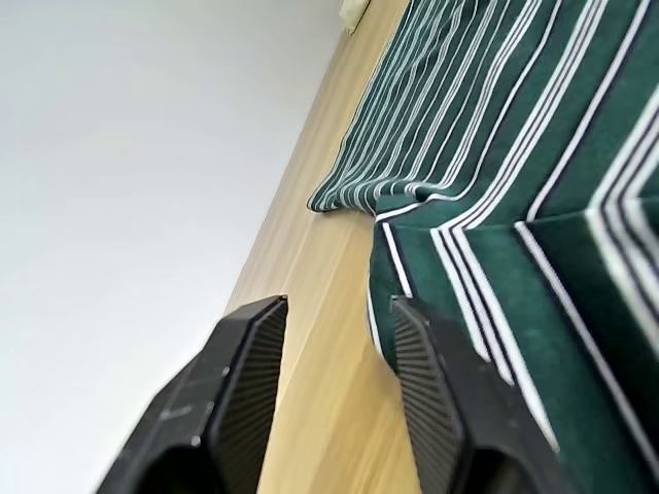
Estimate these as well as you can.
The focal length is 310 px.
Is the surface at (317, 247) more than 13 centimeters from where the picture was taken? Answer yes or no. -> yes
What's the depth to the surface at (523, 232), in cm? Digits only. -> 10.3
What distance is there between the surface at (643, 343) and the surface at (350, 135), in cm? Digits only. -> 34.0
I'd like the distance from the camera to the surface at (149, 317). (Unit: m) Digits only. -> 0.553
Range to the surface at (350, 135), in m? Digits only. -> 0.358
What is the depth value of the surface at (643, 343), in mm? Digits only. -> 68
